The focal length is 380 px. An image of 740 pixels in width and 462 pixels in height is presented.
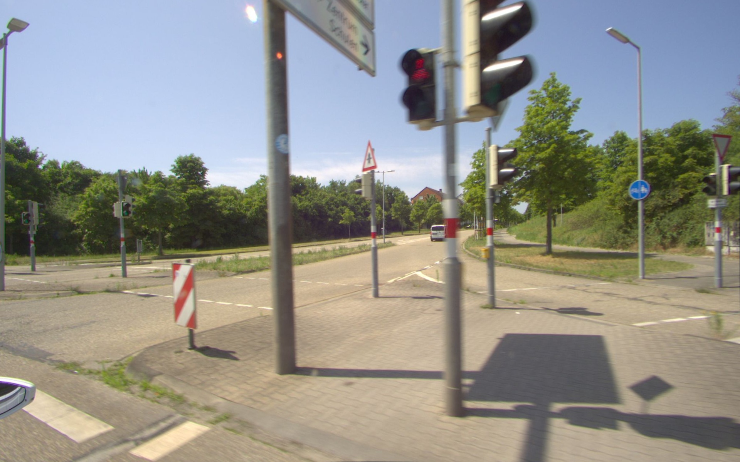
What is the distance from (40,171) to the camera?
37.3 meters

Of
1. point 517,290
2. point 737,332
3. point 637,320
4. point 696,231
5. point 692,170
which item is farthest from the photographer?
point 692,170

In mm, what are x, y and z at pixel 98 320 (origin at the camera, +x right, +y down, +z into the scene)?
(-5013, 1461, 6982)

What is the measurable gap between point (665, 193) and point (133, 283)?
86.4 feet

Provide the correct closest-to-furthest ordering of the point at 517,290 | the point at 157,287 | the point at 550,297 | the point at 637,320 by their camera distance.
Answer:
the point at 637,320, the point at 550,297, the point at 517,290, the point at 157,287

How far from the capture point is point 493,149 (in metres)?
7.36

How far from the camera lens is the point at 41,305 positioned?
8.73 meters

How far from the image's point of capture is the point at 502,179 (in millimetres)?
7351

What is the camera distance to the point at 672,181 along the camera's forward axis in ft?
70.8

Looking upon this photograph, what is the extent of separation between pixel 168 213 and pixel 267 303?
28552mm

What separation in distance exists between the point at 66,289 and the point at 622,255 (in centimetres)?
2435

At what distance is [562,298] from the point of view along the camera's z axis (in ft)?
30.0

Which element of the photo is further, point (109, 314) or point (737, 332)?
point (109, 314)

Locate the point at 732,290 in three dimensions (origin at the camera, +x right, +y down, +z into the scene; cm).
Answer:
(951, 134, 995)

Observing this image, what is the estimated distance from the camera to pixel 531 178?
2041 cm

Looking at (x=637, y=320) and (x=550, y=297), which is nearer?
(x=637, y=320)

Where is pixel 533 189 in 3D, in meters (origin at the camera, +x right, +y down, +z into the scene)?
(8.63, -2.45, 19.96)

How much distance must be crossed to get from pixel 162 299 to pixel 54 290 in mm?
3827

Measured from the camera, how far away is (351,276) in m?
14.5

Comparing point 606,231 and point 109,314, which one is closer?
point 109,314

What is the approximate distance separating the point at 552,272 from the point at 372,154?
9.60m

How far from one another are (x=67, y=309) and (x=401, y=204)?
6888 cm

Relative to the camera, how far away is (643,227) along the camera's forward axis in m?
22.1
